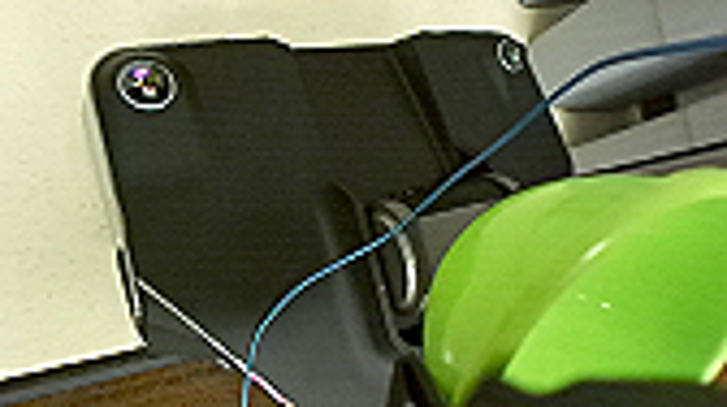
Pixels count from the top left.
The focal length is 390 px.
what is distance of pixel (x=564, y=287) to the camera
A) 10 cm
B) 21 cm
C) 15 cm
A)
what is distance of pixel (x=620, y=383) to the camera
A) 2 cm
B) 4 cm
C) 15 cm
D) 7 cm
D)
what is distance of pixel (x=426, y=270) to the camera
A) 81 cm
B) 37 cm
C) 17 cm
B)
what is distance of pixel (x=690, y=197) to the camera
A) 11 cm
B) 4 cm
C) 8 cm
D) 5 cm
A)
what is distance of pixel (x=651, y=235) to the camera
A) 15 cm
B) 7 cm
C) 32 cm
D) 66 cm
A)
